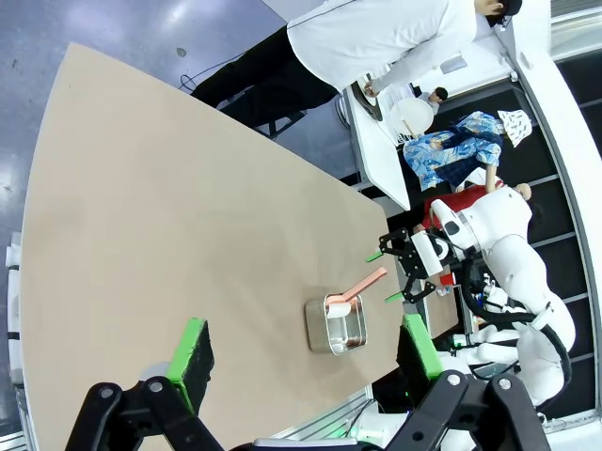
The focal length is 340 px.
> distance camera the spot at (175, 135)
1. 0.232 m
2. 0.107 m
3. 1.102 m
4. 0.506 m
4. 0.506 m
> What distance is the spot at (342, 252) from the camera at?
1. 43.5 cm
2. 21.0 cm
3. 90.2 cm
3. 90.2 cm
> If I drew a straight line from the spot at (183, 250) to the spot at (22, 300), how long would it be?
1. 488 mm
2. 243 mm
2. 243 mm
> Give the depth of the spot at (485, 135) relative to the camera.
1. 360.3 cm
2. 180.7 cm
2. 180.7 cm
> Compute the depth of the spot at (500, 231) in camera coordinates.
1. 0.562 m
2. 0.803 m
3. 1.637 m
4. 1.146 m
1. 0.562 m
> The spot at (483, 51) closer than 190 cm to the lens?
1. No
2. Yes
1. No
